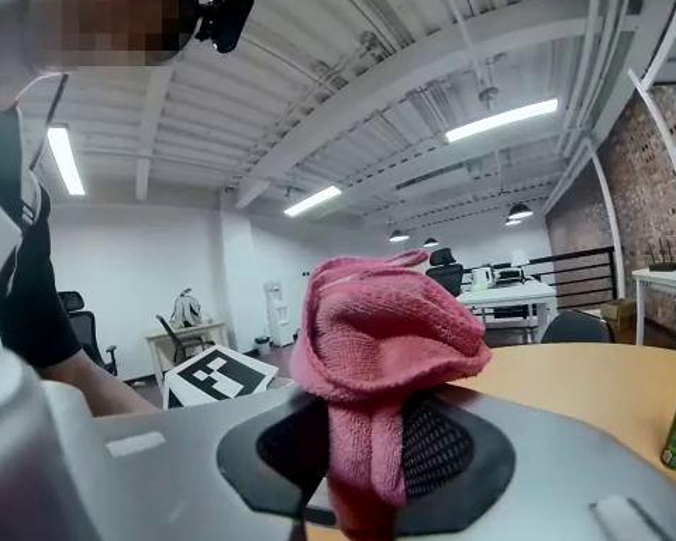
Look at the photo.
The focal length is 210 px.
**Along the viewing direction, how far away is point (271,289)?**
around 4.2m

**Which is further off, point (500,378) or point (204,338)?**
point (204,338)

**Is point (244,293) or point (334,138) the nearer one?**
point (334,138)

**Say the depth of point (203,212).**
around 3.5m

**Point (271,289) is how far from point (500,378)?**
around 4.1m

